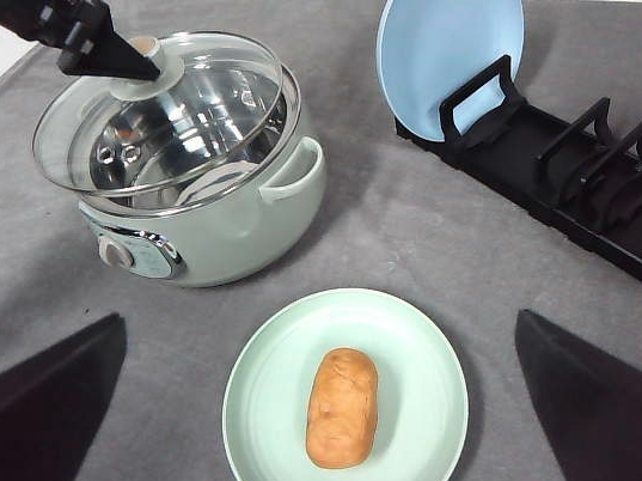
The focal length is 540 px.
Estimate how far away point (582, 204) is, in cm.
50.2
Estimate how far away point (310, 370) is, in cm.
47.8
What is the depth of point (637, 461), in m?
0.075
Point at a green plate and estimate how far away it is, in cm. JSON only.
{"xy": [421, 391], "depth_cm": 44.8}
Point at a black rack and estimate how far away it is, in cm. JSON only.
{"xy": [625, 218], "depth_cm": 50.5}
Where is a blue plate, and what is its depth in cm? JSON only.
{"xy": [452, 16], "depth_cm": 58.6}
